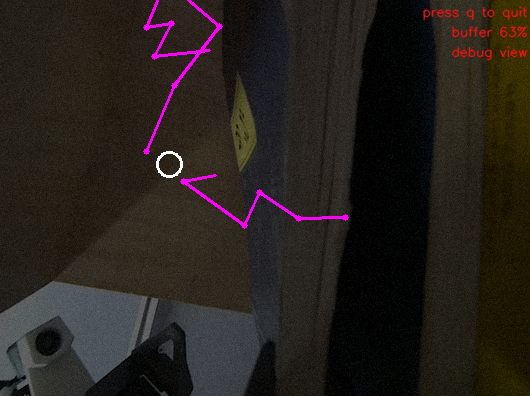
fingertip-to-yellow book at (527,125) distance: 76 millimetres.
